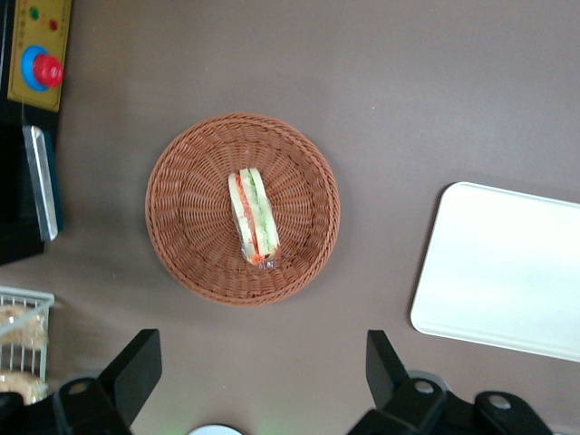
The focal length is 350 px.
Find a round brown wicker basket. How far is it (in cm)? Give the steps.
Location: (186, 185)
Opposite edges: (145, 209), (340, 209)
Span in pixels = 340 - 145 = 195 px
True span: about 29.5 cm
Distance = focal length * true span / span in pixels = 350 * 29.5 / 195 = 52.9 cm
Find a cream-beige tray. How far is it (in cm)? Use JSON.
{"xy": [507, 272], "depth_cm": 59.1}
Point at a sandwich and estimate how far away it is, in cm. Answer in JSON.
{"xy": [253, 218], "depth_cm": 49.3}
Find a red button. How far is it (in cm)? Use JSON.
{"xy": [43, 68], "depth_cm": 49.1}
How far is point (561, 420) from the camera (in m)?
0.635
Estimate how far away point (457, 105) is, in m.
0.550
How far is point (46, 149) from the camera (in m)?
0.521
